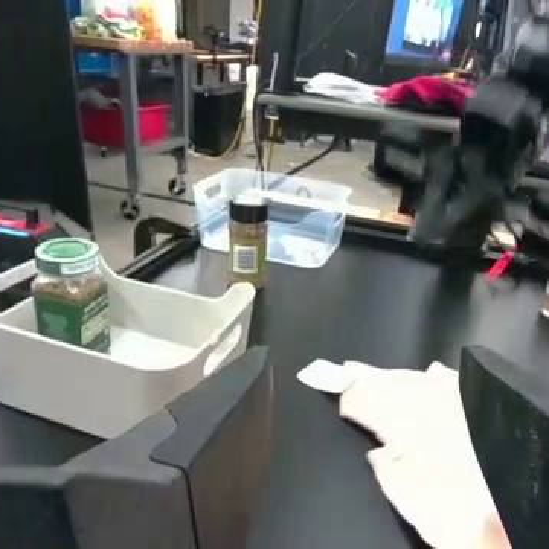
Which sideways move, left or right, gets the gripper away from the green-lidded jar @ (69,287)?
right
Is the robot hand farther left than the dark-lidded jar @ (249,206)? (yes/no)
no
